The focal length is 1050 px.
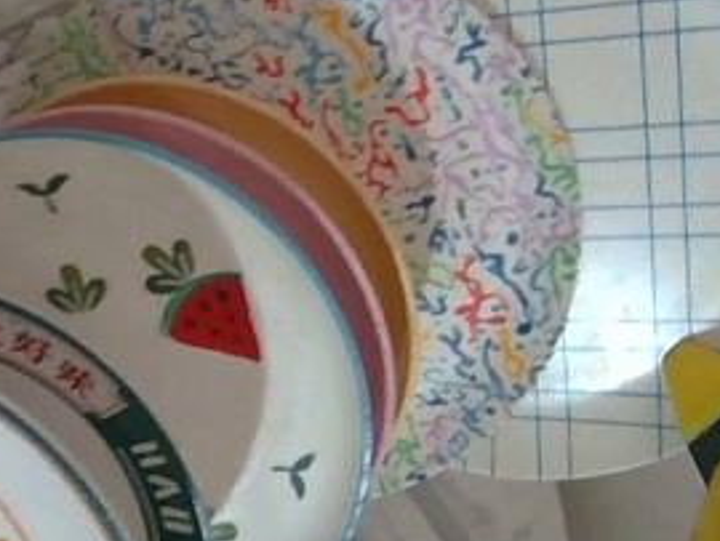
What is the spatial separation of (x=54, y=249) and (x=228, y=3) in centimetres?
15.4

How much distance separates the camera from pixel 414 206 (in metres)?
0.471

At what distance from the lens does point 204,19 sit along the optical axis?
0.446m

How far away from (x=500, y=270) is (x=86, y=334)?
19.7cm

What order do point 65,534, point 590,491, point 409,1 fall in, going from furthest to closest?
point 590,491 → point 409,1 → point 65,534

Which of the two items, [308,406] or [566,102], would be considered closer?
[308,406]

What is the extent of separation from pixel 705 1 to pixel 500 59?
0.263 ft

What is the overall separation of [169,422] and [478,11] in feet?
0.699

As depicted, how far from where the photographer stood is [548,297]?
476mm

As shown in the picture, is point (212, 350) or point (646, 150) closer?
point (212, 350)

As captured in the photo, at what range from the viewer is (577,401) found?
1.603 feet

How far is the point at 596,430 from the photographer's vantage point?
0.489 m

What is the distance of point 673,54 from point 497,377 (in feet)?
0.510

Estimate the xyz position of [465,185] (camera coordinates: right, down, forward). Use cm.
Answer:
(4.4, -3.8, 47.0)

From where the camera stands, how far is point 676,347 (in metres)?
0.463

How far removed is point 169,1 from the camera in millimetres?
442

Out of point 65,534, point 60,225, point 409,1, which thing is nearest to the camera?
point 65,534

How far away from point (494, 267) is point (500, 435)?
0.260ft

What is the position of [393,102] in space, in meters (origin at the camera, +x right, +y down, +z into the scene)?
(0.014, -0.073, 0.461)

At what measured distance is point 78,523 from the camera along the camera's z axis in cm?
27.1

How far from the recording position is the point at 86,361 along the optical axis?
0.287 metres

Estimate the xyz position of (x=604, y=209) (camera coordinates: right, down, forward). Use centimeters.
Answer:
(10.0, -2.7, 46.3)

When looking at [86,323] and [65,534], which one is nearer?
[65,534]
